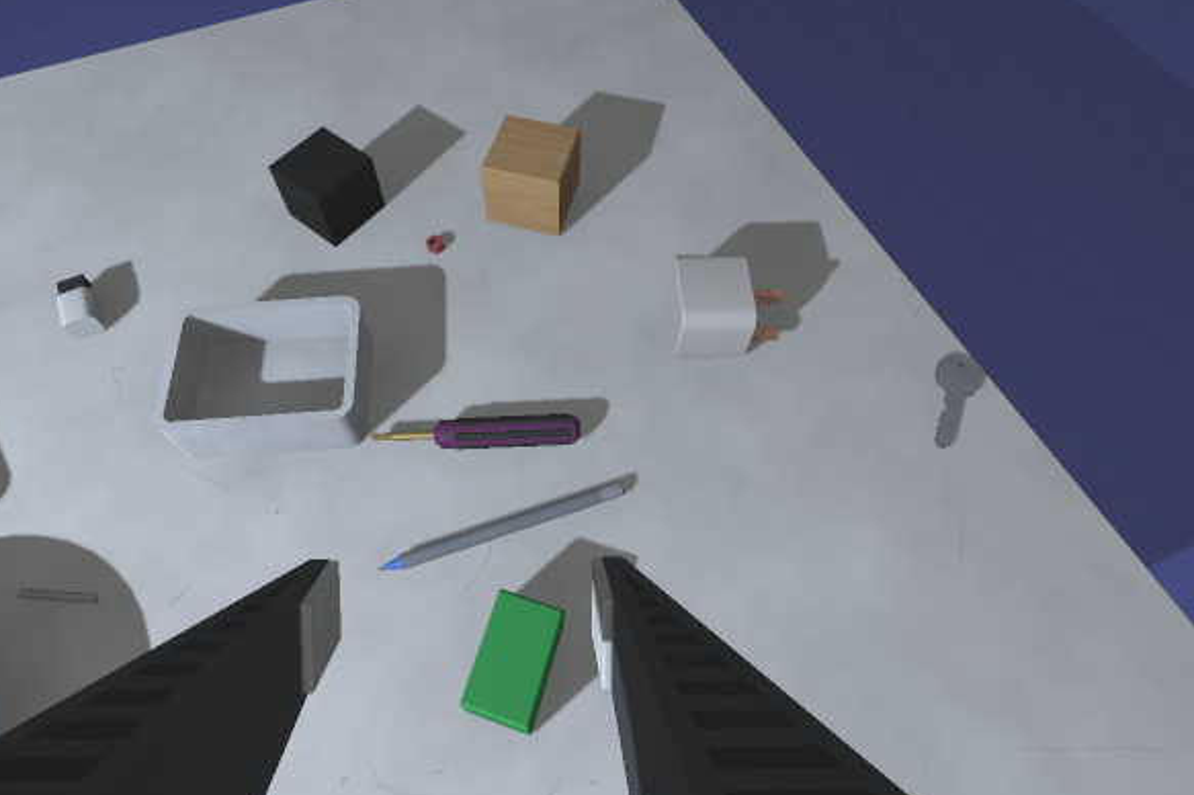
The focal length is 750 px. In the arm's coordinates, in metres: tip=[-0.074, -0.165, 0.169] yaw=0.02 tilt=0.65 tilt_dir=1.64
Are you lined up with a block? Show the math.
Block: pixel (513, 662)
Going straight down, the gripper lands at: (518, 712)
Error right in the picture: about -0.003 m
Error up in the picture: about 0.017 m
Picture right, in the arm's axes = (cos(yaw), sin(yaw)) = (cos(0.02), sin(0.02)) = (1.000, 0.020)
Picture up, in the arm's axes = (-sin(yaw), cos(yaw)) = (-0.020, 1.000)
Move = error right * picture right + error up * picture up = -0.003 * (1.000, 0.020) + 0.017 * (-0.020, 1.000) = (-0.003, 0.017) m
Target = tip + move = (-0.074, -0.165) + (-0.003, 0.017) = (-0.077, -0.148) m
Distance to move = sqrt((-0.003)^2 + 0.017^2) = 0.017 m
Lined up (within 0.02 m)? 0.017 < 0.02, so yes
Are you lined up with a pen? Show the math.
Pen: pixel (504, 527)
Going straight down, the gripper lands at: (518, 712)
Error right in the picture: about -0.007 m
Error up in the picture: about 0.077 m
Picture right, in the arm's axes = (cos(yaw), sin(yaw)) = (cos(0.02), sin(0.02)) = (1.000, 0.020)
Picture up, in the arm's axes = (-sin(yaw), cos(yaw)) = (-0.020, 1.000)
Move = error right * picture right + error up * picture up = -0.007 * (1.000, 0.020) + 0.077 * (-0.020, 1.000) = (-0.009, 0.077) m
Target = tip + move = (-0.074, -0.165) + (-0.009, 0.077) = (-0.083, -0.088) m
Distance to move = sqrt((-0.009)^2 + 0.077^2) = 0.078 m
Lined up (within 0.02 m)? 0.078 >= 0.02, so no
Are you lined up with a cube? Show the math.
Cube: pixel (531, 175)
Going straight down, the gripper lands at: (518, 712)
Error right in the picture: about 0.007 m
Error up in the picture: about 0.256 m
Picture right, in the arm's axes = (cos(yaw), sin(yaw)) = (cos(0.02), sin(0.02)) = (1.000, 0.020)
Picture up, in the arm's axes = (-sin(yaw), cos(yaw)) = (-0.020, 1.000)
Move = error right * picture right + error up * picture up = 0.007 * (1.000, 0.020) + 0.256 * (-0.020, 1.000) = (0.002, 0.256) m
Target = tip + move = (-0.074, -0.165) + (0.002, 0.256) = (-0.072, 0.091) m
Distance to move = sqrt(0.002^2 + 0.256^2) = 0.256 m
Lined up (within 0.02 m)? 0.256 >= 0.02, so no
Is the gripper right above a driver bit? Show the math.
Driver bit: pixel (58, 595)
Going straight down, the gripper lands at: (518, 712)
Error right in the picture: about -0.204 m
Error up in the picture: about 0.051 m
Picture right, in the arm's axes = (cos(yaw), sin(yaw)) = (cos(0.02), sin(0.02)) = (1.000, 0.020)
Picture up, in the arm's axes = (-sin(yaw), cos(yaw)) = (-0.020, 1.000)
Move = error right * picture right + error up * picture up = -0.204 * (1.000, 0.020) + 0.051 * (-0.020, 1.000) = (-0.205, 0.047) m
Target = tip + move = (-0.074, -0.165) + (-0.205, 0.047) = (-0.279, -0.118) m
Distance to move = sqrt((-0.205)^2 + 0.047^2) = 0.210 m
Lined up (within 0.02 m)? 0.210 >= 0.02, so no
